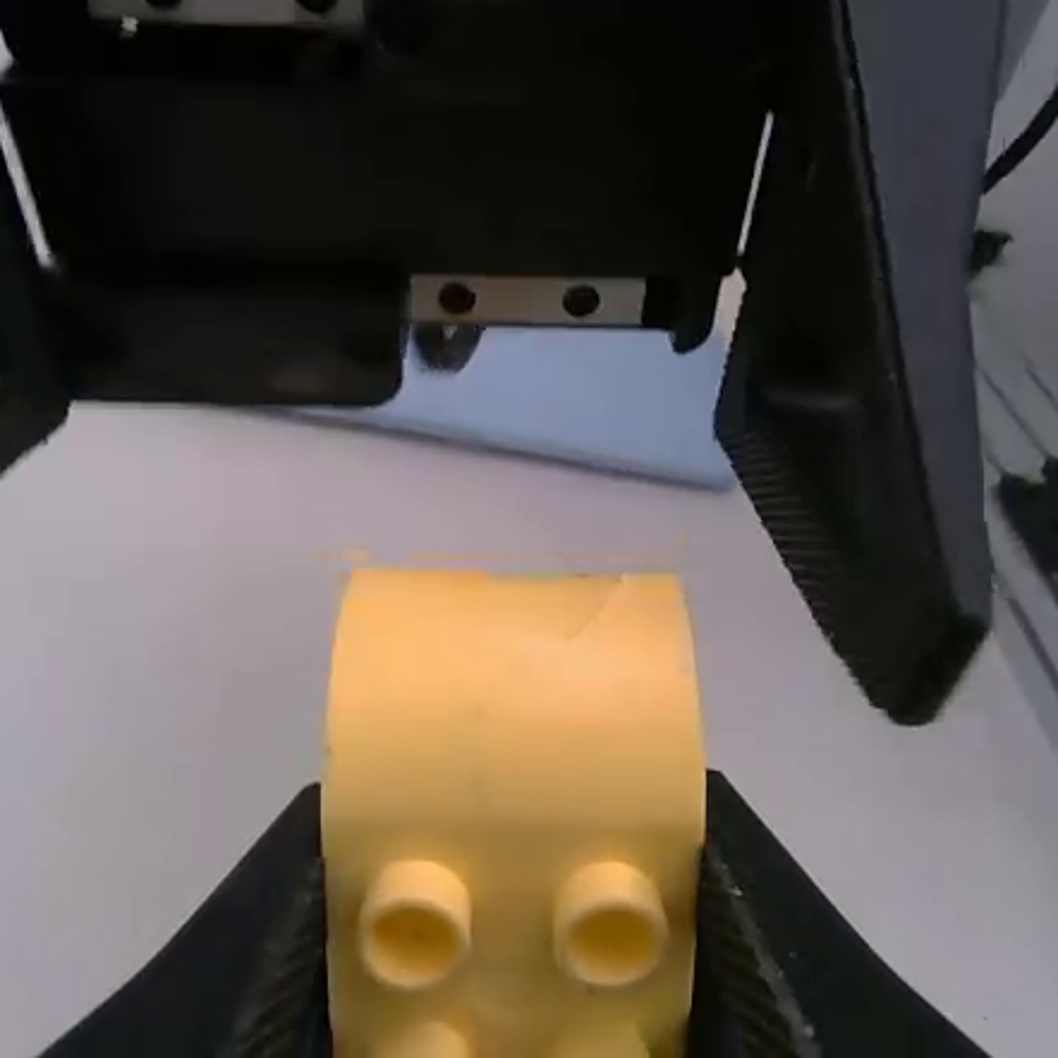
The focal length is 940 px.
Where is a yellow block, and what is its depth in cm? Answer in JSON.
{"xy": [515, 783], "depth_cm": 7.5}
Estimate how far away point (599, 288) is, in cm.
14.3
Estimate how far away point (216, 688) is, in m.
0.353
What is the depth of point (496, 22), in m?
0.110
